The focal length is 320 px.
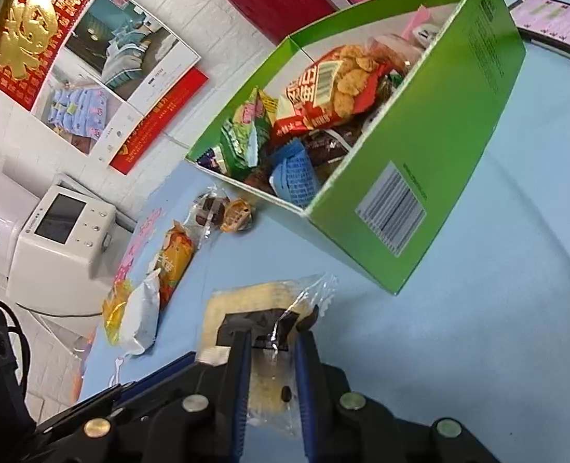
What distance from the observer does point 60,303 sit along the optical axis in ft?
2.56

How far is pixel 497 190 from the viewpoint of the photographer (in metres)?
0.13

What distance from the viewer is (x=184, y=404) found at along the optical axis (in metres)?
0.07

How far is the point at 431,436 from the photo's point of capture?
0.06m

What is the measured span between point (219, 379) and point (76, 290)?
2.836 feet

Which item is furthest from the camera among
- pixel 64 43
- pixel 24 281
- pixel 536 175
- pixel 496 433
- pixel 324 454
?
pixel 24 281

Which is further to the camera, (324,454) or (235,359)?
(235,359)

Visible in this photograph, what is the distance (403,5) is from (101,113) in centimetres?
68.6

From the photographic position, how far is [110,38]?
512mm

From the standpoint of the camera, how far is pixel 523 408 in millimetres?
76

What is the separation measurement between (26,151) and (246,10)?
730mm

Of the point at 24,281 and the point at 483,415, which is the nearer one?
the point at 483,415

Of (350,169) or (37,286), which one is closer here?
(350,169)

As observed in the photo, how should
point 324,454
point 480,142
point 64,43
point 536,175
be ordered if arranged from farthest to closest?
1. point 64,43
2. point 480,142
3. point 536,175
4. point 324,454

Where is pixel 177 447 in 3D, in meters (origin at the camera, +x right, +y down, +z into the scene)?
(-0.023, 0.046, 0.054)

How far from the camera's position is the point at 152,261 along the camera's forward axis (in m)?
0.48

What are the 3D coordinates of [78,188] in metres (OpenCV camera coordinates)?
(-0.591, -0.137, 0.780)

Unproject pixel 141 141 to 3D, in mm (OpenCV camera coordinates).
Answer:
(-346, -227, 705)

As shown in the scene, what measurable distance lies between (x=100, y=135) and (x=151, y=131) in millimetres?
139

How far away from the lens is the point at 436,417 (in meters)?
0.10

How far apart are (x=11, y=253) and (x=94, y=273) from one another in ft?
0.95

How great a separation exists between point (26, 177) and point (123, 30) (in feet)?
1.89

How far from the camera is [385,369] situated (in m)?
0.13
